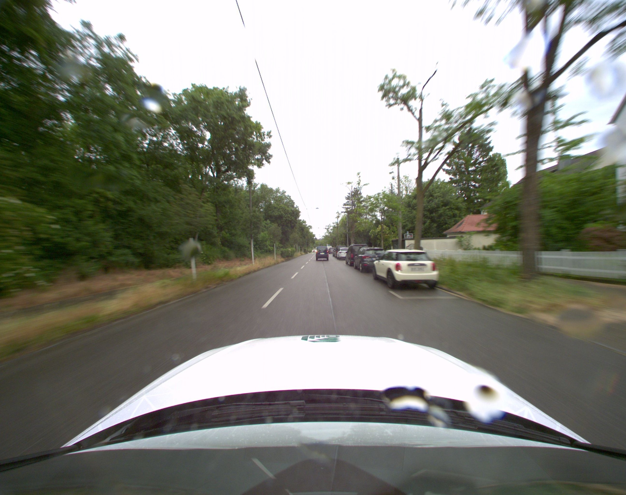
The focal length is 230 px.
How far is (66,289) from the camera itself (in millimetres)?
8686

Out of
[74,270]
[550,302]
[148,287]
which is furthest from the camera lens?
[74,270]

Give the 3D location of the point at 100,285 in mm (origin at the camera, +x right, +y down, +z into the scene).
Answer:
(-9239, 1669, 9987)

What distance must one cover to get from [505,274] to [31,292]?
16412 mm

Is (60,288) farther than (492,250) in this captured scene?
No

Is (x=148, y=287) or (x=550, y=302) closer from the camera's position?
(x=550, y=302)

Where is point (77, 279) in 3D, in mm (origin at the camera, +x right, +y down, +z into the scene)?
(-11395, 1540, 11106)

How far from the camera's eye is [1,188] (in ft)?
28.9

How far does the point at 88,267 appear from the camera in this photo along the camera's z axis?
1181cm

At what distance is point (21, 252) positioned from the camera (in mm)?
8220

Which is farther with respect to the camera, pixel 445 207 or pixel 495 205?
pixel 445 207

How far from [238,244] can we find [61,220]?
22.4 meters

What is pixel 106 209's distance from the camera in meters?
13.9

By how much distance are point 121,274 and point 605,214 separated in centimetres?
2181

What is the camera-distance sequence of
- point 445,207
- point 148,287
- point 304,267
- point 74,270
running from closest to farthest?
point 148,287, point 74,270, point 304,267, point 445,207

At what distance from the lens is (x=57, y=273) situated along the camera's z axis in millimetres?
10567

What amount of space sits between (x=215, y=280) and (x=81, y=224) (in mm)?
7243

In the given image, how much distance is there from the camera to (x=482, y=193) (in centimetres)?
1170

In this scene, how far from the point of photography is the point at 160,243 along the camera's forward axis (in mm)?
16534

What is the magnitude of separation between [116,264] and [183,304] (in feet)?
34.2

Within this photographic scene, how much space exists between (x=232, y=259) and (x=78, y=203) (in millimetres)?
19313

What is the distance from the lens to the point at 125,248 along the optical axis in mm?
16481

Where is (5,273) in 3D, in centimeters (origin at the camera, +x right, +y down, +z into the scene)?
(-1005, 88, 755)
